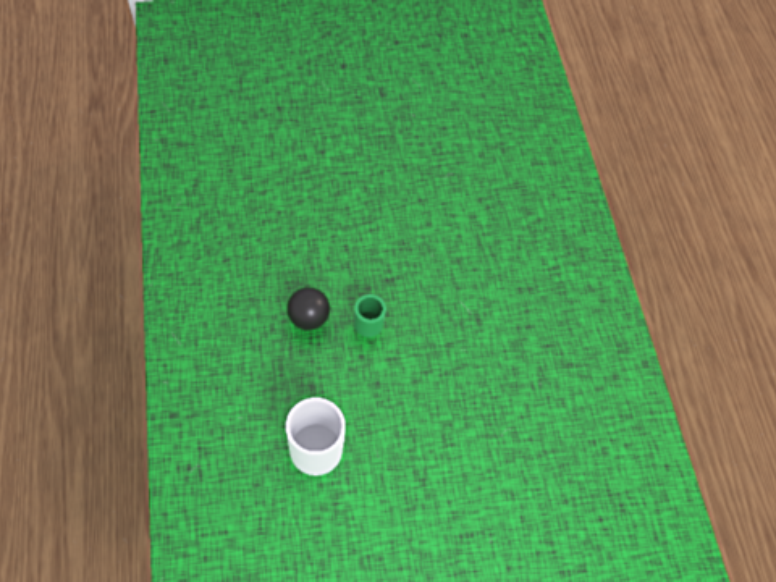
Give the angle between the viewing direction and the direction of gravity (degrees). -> around 27 deg
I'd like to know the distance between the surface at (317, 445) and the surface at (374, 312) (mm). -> around 195 mm
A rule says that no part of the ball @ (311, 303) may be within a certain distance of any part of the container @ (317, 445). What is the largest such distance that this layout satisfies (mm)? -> around 118 mm
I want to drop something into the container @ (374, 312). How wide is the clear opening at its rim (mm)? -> around 32 mm
